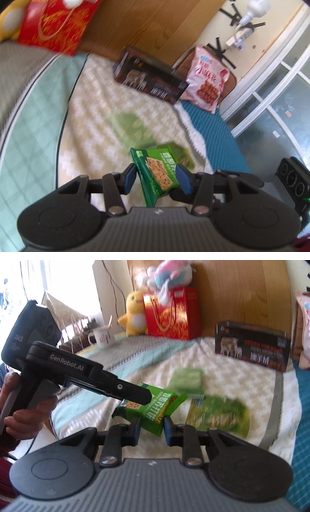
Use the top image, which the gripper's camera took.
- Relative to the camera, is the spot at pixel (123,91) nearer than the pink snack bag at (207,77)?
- yes
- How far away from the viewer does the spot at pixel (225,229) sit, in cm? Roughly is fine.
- 4 cm
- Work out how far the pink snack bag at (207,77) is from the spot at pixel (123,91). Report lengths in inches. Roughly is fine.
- 14 in
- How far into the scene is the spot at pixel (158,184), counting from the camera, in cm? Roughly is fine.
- 15 cm
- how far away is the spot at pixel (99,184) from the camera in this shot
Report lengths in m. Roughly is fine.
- 0.09 m
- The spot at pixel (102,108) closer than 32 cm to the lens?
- yes
